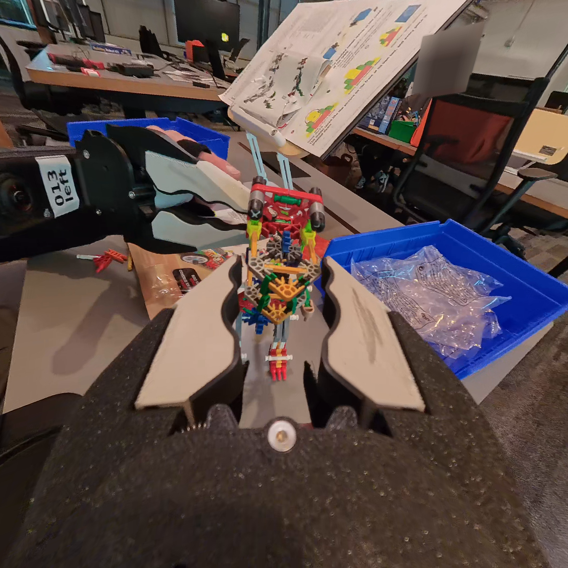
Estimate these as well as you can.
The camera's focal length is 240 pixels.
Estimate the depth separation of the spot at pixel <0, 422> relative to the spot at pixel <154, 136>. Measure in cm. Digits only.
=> 4.7
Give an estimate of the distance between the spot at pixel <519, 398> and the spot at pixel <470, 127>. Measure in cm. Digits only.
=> 127.1
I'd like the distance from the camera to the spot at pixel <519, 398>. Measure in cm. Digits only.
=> 112.6
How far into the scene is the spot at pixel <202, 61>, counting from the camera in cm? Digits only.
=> 458.3
